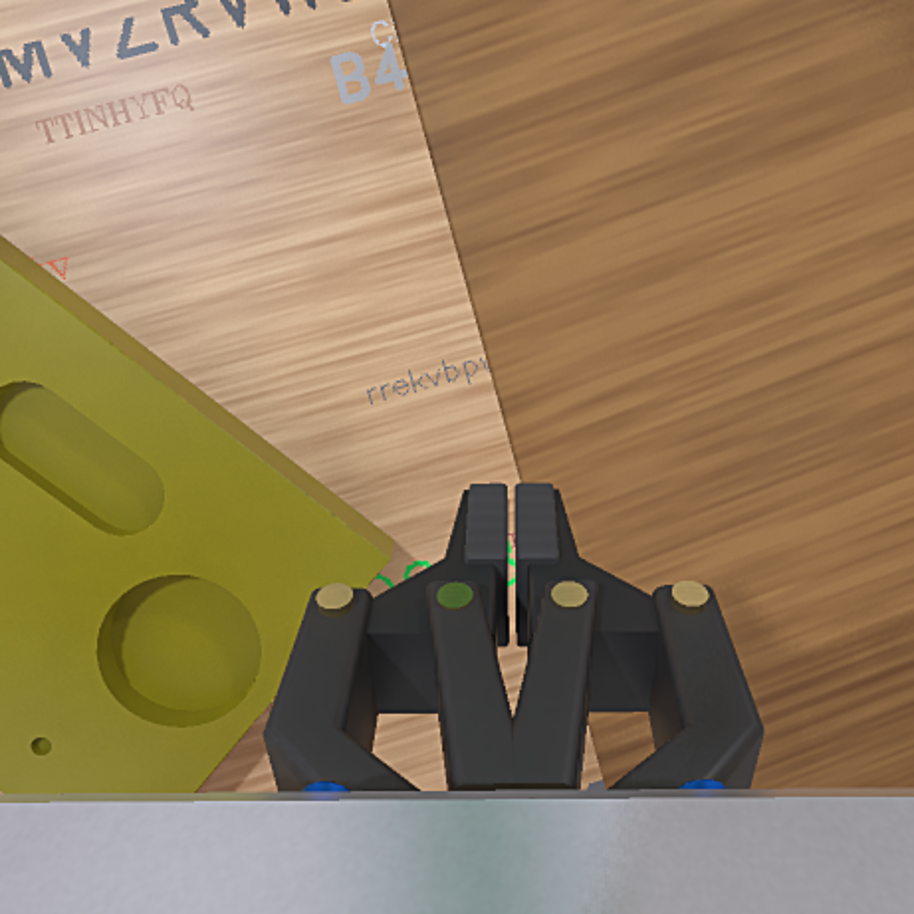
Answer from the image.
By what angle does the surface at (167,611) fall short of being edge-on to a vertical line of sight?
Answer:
90 degrees
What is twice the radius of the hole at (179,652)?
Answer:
5.0 cm
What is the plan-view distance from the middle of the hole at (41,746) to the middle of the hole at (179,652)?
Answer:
5.2 cm
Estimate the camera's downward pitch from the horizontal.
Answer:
81 degrees
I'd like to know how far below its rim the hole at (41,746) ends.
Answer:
0.3 cm
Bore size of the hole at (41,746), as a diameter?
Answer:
0.6 cm
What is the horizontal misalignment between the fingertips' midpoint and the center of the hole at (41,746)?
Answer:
16.7 cm
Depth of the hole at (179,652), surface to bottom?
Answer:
1.1 cm
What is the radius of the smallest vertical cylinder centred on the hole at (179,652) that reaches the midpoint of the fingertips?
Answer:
11.5 cm
